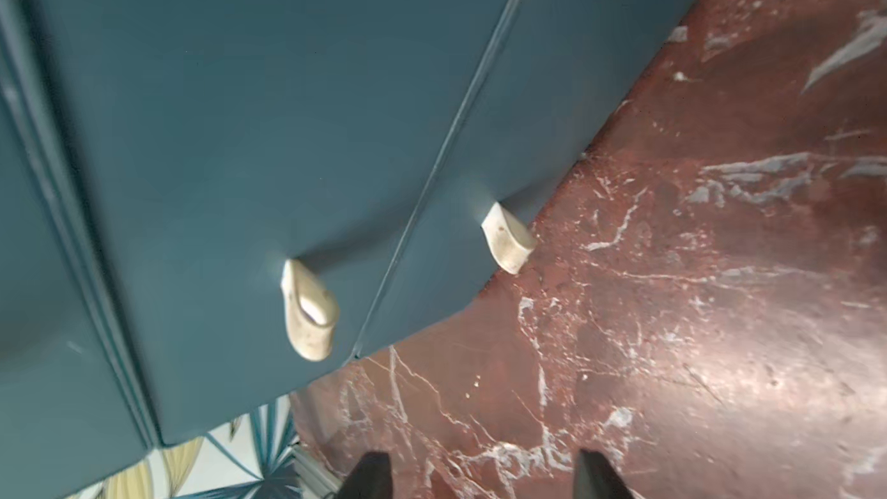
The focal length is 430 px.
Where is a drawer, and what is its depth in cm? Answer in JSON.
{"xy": [270, 0], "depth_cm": 6.1}
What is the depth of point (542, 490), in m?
0.24
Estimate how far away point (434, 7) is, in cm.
7.8
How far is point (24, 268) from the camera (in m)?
0.07
